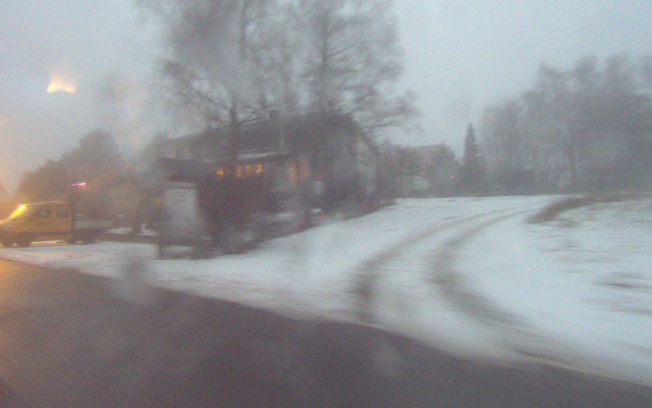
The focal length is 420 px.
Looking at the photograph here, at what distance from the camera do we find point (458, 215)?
23037 millimetres

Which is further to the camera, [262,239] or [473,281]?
[262,239]

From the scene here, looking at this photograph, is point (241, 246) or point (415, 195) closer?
point (241, 246)

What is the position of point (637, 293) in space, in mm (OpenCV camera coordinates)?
(4711, 1311, 6451)

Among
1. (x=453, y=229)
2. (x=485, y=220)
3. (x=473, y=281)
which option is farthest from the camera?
(x=485, y=220)

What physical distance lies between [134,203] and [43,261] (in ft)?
32.7

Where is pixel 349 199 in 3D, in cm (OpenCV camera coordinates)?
(150, -29, 2739)

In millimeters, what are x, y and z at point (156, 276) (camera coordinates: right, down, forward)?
(-3862, 1606, 9640)

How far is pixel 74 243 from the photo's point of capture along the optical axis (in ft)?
80.3

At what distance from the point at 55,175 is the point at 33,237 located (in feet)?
84.5

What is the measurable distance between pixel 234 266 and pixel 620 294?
26.3 feet

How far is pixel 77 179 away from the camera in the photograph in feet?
149

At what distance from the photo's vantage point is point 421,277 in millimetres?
8877

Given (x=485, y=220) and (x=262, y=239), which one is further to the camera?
(x=485, y=220)

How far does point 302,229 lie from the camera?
19.2m

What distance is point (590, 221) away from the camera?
17.0 m

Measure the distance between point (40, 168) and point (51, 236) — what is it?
25957 mm

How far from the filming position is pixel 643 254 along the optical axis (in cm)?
965

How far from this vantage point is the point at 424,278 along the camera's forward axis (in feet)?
29.1

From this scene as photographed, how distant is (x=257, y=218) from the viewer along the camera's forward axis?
13988mm

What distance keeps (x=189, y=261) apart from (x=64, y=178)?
1627 inches

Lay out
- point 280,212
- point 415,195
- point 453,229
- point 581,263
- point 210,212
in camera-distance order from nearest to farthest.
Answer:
point 581,263
point 210,212
point 280,212
point 453,229
point 415,195

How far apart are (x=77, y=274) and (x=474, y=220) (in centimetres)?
1745
